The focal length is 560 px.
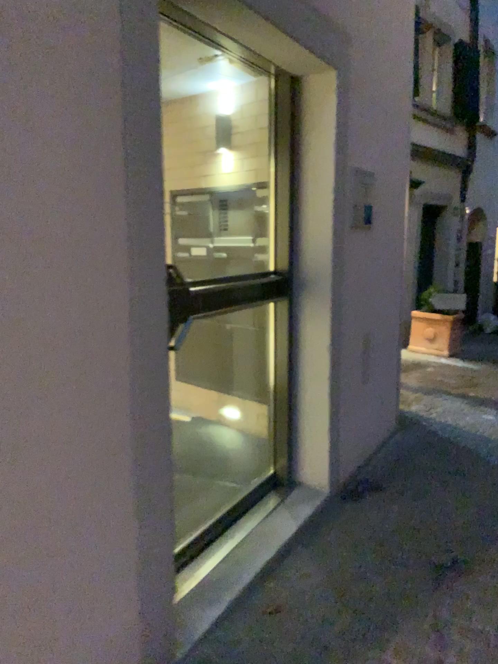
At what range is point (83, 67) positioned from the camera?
1.22m

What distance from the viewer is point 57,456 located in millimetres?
1232

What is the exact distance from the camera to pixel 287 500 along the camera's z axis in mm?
2768

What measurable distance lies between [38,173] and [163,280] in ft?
1.87

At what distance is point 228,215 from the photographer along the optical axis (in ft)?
12.0

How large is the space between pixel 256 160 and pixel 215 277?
78 cm

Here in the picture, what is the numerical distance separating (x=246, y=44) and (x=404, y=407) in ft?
11.0

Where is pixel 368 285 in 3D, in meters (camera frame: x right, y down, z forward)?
(0.67, -0.22, 3.13)

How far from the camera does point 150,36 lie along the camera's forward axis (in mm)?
1420

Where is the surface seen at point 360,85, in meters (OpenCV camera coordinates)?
(0.60, -1.27, 2.97)

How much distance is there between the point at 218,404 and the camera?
4.02m

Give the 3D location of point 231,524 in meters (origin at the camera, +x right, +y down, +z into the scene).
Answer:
(-0.08, 0.89, 2.51)

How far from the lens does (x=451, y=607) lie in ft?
6.85

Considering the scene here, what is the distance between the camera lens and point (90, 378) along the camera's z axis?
4.29 feet

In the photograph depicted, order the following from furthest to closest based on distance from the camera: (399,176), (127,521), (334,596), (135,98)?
1. (399,176)
2. (334,596)
3. (127,521)
4. (135,98)

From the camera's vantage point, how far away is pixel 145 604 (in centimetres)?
157

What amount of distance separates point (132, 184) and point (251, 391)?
182cm

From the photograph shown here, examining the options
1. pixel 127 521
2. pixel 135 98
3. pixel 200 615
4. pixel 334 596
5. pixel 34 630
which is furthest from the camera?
pixel 334 596

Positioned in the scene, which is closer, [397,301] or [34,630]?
[34,630]

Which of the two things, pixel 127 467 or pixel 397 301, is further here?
pixel 397 301

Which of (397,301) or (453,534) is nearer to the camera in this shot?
(453,534)

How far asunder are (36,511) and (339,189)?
207 cm

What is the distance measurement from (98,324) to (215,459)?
2208 millimetres
